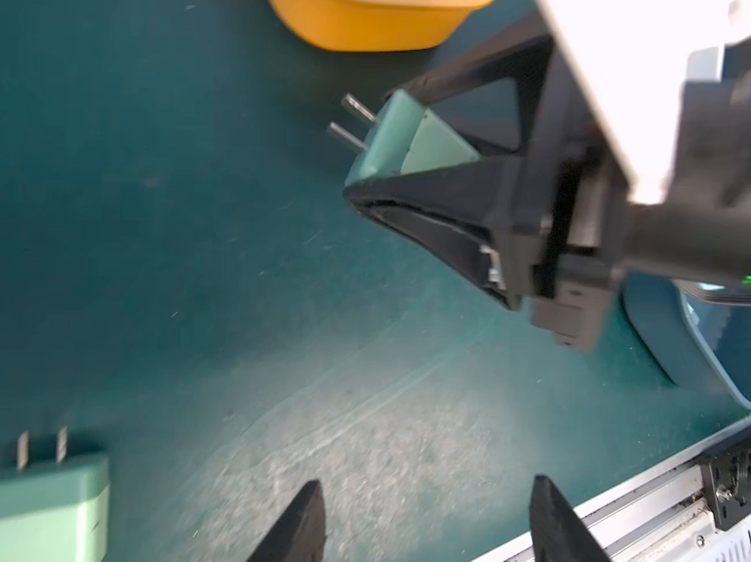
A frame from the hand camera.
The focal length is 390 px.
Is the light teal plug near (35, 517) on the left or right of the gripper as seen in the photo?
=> left
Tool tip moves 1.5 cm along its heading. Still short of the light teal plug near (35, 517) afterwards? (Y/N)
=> Y
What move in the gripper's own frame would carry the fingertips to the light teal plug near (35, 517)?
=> left by 16.3 cm, then down by 7.5 cm, then forward by 3.4 cm
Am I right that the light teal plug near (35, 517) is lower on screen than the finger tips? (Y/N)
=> Y
